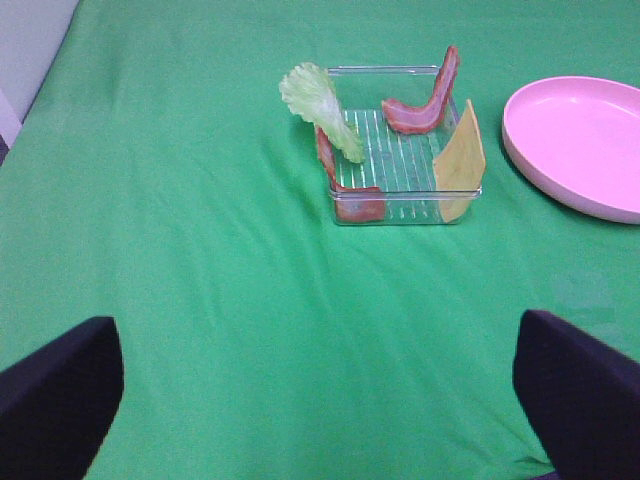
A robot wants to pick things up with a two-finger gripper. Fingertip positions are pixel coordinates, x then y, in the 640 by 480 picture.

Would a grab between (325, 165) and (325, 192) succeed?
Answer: No

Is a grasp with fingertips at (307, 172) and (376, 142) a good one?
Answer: Yes

